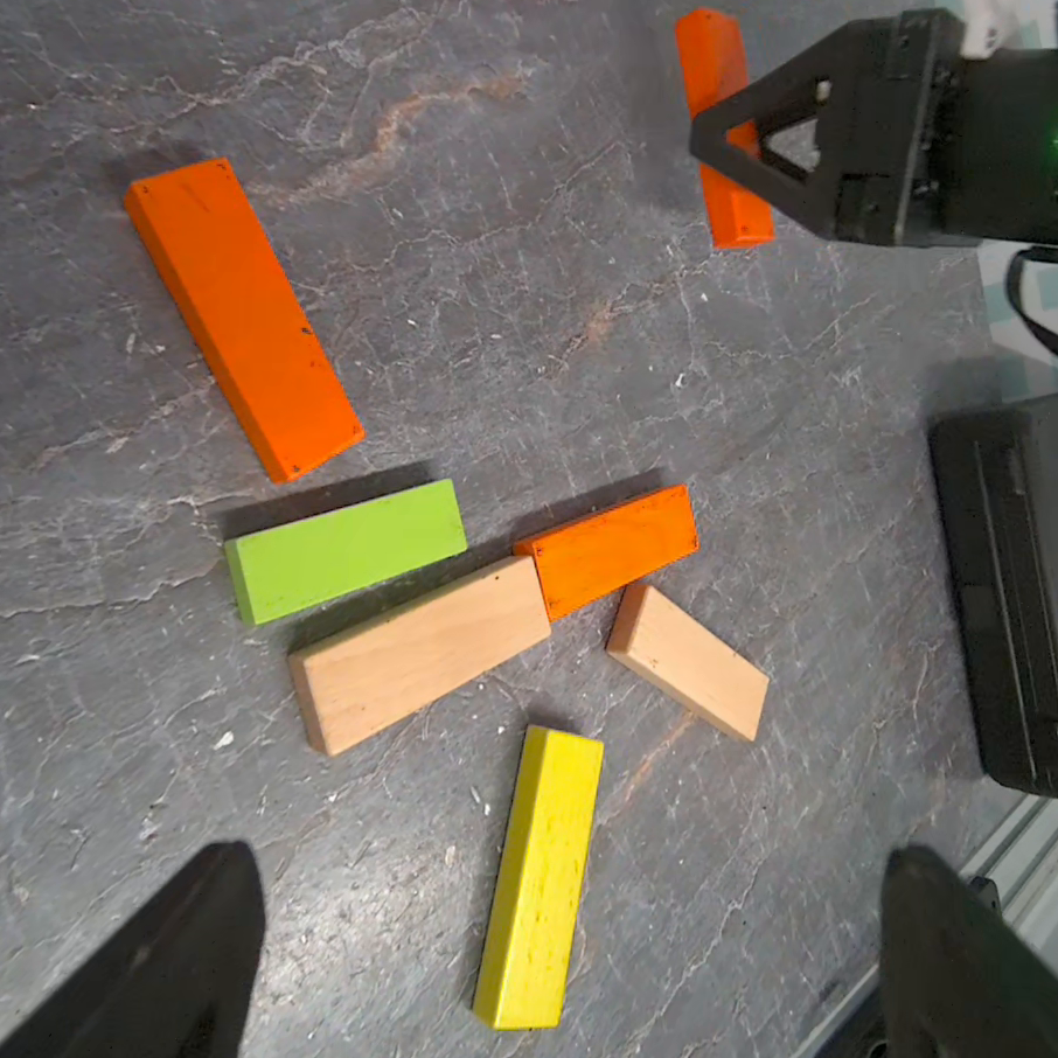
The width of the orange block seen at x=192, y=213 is 31 mm.
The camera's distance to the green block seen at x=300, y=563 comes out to 235 mm.
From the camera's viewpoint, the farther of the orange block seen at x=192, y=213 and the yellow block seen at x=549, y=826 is the yellow block.
